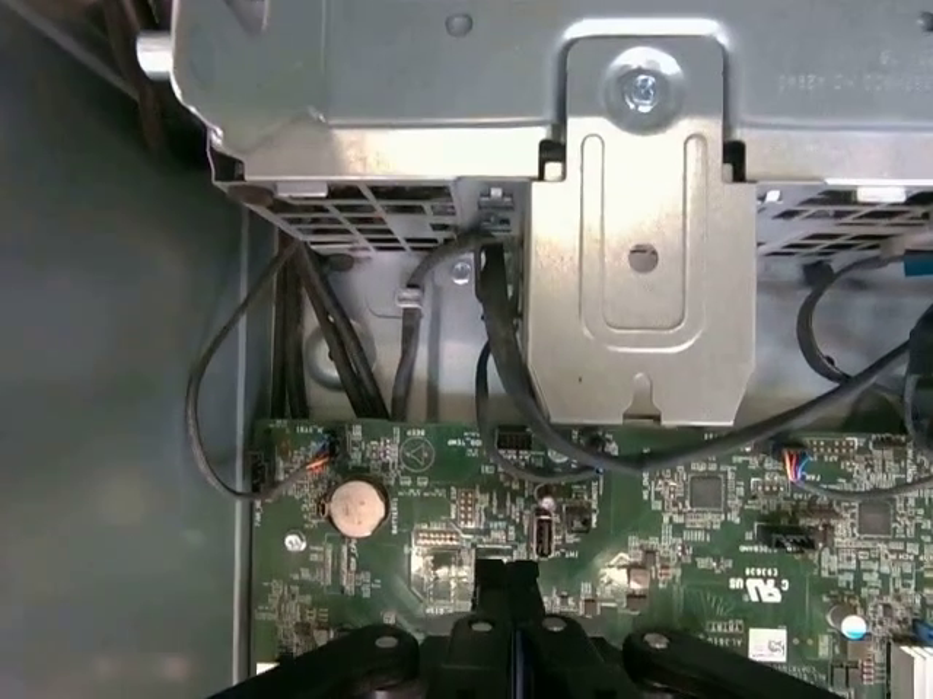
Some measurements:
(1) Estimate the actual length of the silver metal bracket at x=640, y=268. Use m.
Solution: 0.075 m
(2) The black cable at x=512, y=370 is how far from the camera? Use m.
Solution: 0.132 m
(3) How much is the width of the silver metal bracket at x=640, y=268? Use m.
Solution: 0.047 m
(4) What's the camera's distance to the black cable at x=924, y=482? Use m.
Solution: 0.197 m
